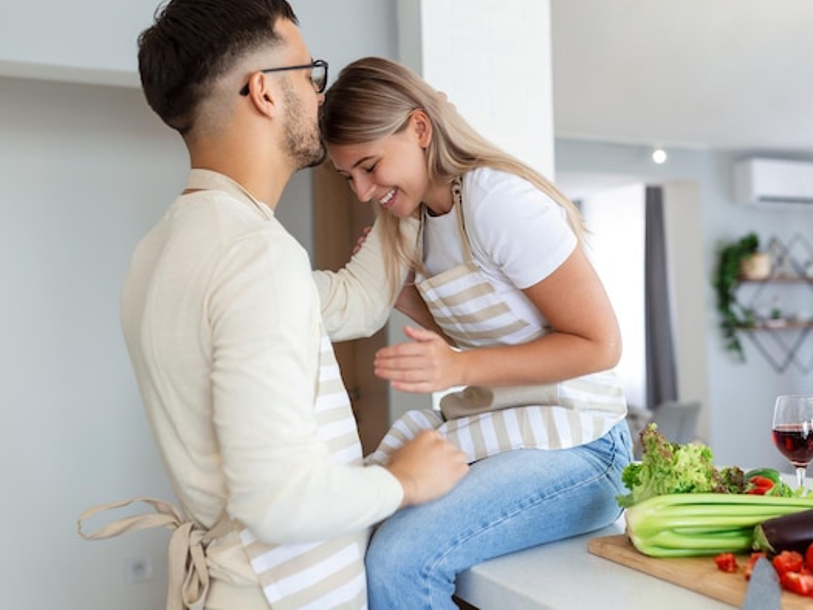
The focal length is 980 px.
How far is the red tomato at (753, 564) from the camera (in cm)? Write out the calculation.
Opposite edges: (762, 553), (745, 578)
True span ≈ 4.0 cm
Span in the image = √((762 - 745)² + (578 - 553)²) = 30 px
Distance from the camera = focal length × true span / span in the image = 980 × 4.0 / 30 = 130.7 cm
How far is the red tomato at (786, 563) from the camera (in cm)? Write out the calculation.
Opposite edges: (772, 563), (804, 563)
True span ≈ 4.1 cm
Span in the image = 804 - 772 = 32 px
Distance from the camera = focal length × true span / span in the image = 980 × 4.1 / 32 = 125.6 cm
